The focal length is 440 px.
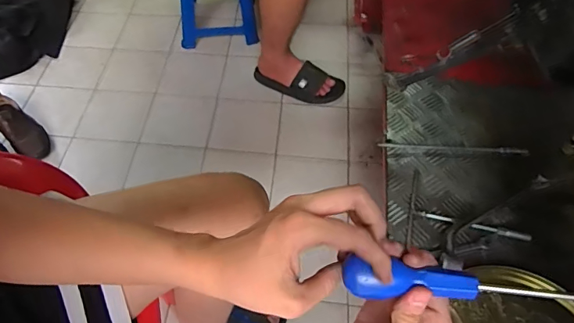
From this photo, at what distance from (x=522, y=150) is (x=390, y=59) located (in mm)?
348

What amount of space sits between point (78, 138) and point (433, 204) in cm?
97.0

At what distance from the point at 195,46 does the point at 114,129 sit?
1.342ft

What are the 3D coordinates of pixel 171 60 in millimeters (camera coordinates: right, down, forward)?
(-386, -336, 1424)

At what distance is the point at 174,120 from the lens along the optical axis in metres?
1.294

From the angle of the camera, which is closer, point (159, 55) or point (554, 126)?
point (554, 126)

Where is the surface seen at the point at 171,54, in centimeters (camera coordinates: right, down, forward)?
(-38.9, -36.0, 143.8)

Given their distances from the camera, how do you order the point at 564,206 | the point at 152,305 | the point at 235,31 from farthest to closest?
the point at 235,31 > the point at 564,206 > the point at 152,305

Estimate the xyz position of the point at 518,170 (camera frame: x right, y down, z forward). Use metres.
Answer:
(0.397, 0.015, 0.798)

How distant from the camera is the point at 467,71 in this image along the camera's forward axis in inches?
41.79

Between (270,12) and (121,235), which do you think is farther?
(270,12)

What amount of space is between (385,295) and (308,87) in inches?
41.06

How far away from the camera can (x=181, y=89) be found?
1.365 m

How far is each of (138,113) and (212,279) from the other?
1082 mm

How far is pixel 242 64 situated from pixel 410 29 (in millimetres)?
575

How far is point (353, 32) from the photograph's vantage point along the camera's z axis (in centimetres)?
153.4

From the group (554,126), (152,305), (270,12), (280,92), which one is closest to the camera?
(152,305)

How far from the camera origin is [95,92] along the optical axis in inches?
52.81

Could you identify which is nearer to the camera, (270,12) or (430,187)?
(430,187)

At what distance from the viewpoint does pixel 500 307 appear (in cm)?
66.9

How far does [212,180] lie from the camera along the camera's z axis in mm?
550

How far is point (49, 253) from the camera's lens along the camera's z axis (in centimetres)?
33.5

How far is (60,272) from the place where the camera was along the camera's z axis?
1.122 feet
